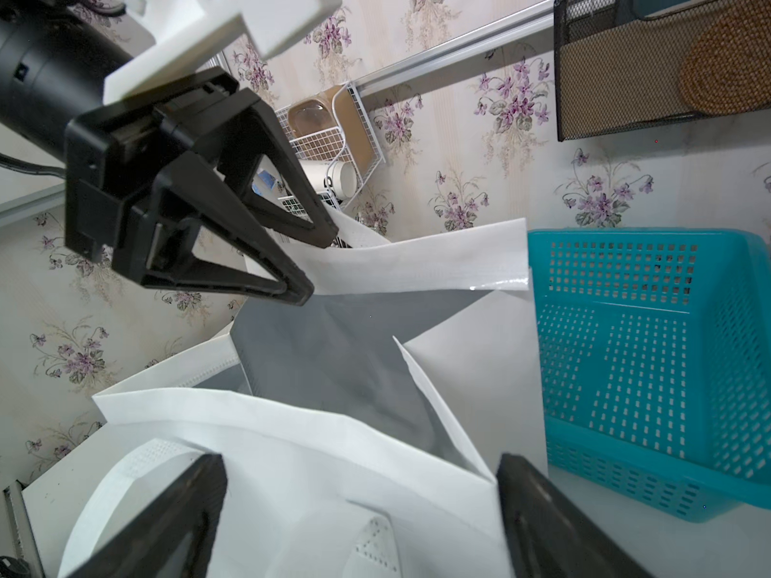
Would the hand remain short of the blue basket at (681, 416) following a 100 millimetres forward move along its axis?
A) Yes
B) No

A)

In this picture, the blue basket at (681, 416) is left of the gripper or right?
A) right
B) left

A)

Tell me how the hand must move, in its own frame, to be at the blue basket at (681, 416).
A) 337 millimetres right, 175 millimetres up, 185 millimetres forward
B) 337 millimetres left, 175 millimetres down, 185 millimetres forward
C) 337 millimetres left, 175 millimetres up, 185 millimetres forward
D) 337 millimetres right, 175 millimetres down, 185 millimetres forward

D)

